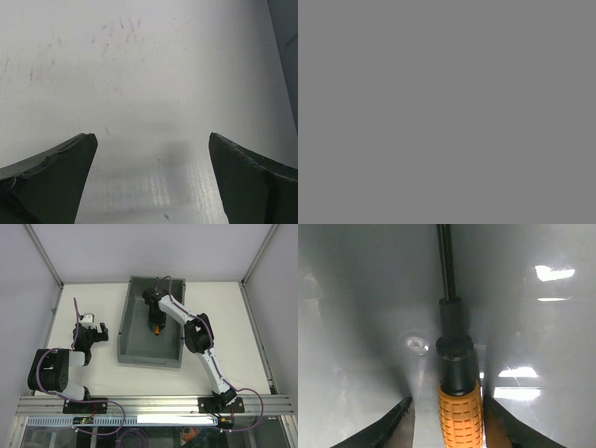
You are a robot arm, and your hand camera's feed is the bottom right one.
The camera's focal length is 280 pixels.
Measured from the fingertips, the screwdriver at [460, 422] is 17 millimeters away.
